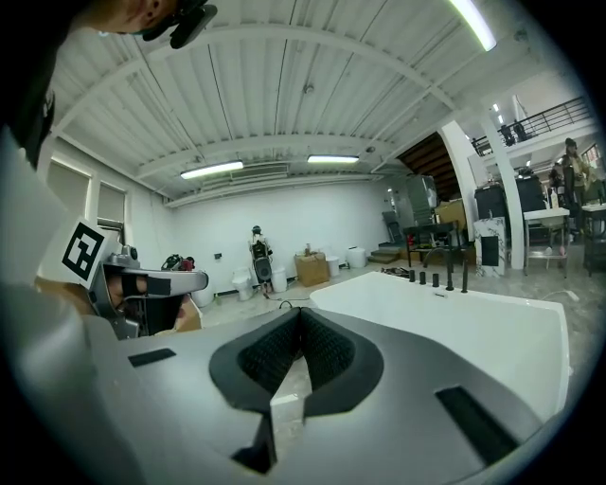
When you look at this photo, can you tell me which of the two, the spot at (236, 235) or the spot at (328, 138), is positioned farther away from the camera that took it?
The spot at (236, 235).

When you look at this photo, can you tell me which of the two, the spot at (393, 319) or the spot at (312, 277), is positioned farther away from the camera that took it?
The spot at (312, 277).

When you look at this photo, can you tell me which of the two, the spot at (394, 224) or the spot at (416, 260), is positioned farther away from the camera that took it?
The spot at (394, 224).

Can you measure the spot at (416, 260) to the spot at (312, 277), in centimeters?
Around 255 centimeters.

